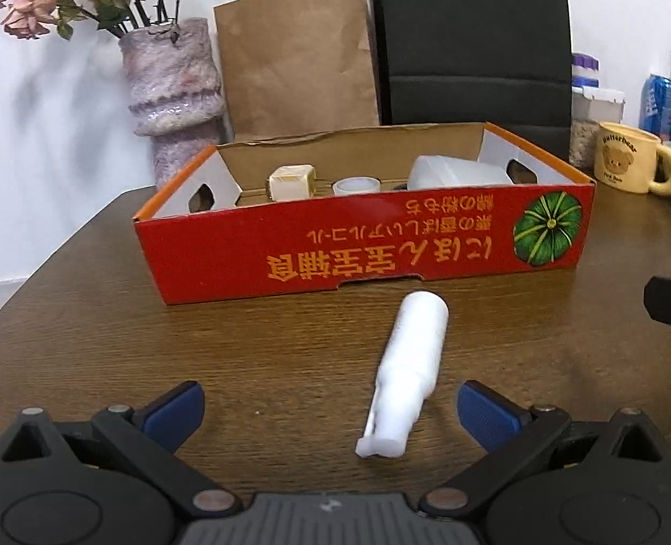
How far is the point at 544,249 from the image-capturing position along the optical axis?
26.3 cm

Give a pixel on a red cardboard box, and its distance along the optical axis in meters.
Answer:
[361, 255], 0.261 meters

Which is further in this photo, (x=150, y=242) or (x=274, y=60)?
(x=274, y=60)

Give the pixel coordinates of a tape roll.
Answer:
[357,186]

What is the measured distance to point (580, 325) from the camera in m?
0.22

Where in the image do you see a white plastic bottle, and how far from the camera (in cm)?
(412, 366), 17.5 cm

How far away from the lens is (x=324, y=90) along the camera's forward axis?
0.48 metres

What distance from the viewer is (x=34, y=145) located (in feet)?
1.85

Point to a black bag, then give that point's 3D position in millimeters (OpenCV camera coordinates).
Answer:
(473,31), at (169, -297, 404)

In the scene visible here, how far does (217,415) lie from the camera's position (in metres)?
0.19

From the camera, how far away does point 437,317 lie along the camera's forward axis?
202mm

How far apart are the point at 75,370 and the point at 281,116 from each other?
40.6 centimetres

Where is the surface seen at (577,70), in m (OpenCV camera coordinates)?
(0.335, -0.282, 0.425)

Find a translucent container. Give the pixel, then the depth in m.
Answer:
(457, 171), 0.292 m

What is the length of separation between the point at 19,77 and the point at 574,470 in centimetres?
86.1

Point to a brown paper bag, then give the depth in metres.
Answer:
(294,53), 0.463 metres

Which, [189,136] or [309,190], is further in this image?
[189,136]

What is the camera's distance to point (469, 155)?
44.8 centimetres

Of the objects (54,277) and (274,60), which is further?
(274,60)

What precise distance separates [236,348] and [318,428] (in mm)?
81

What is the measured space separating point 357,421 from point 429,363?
44mm

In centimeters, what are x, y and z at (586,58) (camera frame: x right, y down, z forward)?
(34.5, -29.7, 41.0)

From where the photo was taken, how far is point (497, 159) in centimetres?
40.2
